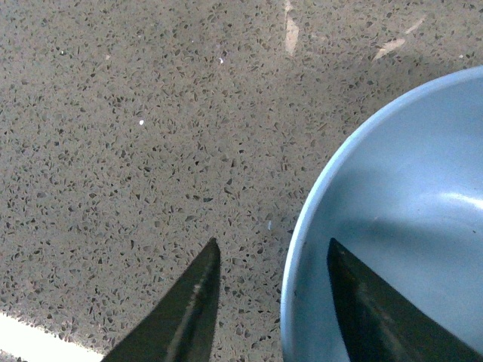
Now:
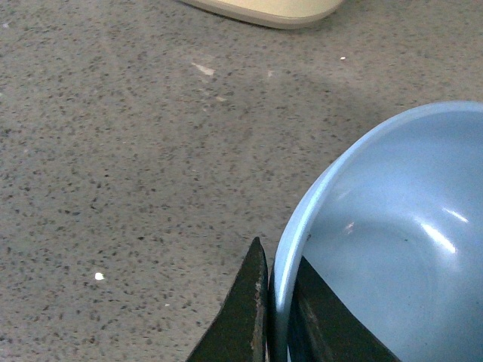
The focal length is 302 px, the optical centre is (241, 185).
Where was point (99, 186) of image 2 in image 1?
[233, 165]
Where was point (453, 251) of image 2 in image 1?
out of view
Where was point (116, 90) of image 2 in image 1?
[242, 45]
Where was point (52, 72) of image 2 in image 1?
[164, 27]
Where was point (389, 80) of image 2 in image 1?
out of view
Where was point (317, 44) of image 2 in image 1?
out of view
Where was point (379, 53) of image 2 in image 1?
out of view
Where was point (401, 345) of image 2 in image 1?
out of view
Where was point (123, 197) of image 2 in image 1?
[265, 179]
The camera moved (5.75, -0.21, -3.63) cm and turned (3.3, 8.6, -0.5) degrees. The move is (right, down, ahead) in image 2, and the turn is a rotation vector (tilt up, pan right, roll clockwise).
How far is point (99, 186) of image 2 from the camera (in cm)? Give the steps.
In image 1: (233, 165)
Lens distortion: small
With the camera's turn undone = (233, 165) rotated by (-3.3, -8.6, 0.5) degrees = (187, 182)
Parallax in x = 187 - 99 = 88 px
Pixels from centre = 187 - 241 = -54 px
Depth = (focal length · move right - pixels from centre · move ahead) / parallax = (302 · 5.75 - (-54) · (-3.63)) / 88 = (1736.5 - 196.02) / 88 = 1540.48 / 88 = 17.5 cm
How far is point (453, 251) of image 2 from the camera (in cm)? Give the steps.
In image 1: out of view, so can't triangulate
Estimated depth ≈ 13.2 cm
